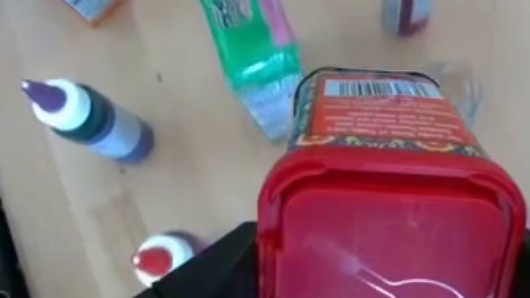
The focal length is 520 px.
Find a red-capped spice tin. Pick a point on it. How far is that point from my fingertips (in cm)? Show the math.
Where the fingertips would meet: pixel (386, 246), depth ≈ 10.9 cm
Red-capped spice tin: pixel (392, 208), depth ≈ 8.7 cm
Ahead = object depth - fingertip depth = 8.7 - 10.9 = -2.2 cm
Right of the fingertips ≈ -0.1 cm
Down from the fingertips ≈ -1.0 cm
Distance = √(ahead² + right² + down²) = √((-2.2)² + (-0.1)² + (-1.0)²) = 2.4 cm
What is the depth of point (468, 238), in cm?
8.9
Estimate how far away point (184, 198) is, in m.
0.372
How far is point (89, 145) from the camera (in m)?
0.322
